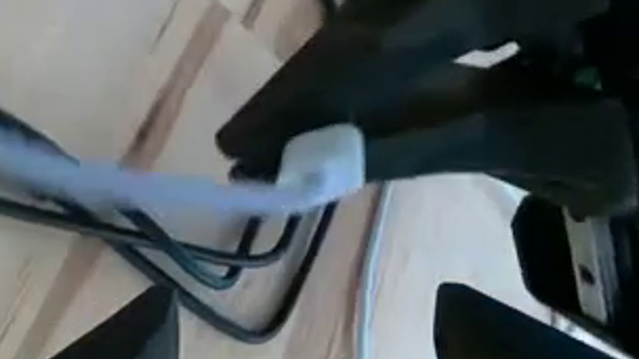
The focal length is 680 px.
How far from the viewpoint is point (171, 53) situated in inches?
9.16

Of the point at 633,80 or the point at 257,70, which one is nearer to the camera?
the point at 633,80

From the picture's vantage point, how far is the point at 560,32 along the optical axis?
0.154 meters

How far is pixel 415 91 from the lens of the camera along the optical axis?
15.2cm

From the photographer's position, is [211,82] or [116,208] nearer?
[116,208]

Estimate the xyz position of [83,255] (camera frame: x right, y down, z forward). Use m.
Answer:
(-0.069, 0.022, 0.193)

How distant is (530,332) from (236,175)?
0.071 m

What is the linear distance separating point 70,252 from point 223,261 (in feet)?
0.164

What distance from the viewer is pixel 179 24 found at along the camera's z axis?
23.8cm

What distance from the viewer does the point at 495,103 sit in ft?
0.477

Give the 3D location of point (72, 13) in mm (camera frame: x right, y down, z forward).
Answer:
(-77, -52, 207)

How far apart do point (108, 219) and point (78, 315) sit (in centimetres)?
3.0

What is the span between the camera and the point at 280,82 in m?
0.143

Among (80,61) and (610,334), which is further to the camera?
(80,61)

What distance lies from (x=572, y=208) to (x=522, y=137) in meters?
0.027

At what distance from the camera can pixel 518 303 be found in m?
0.365

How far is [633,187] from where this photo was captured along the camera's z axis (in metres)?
0.150

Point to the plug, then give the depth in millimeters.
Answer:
(316, 162), 127 millimeters
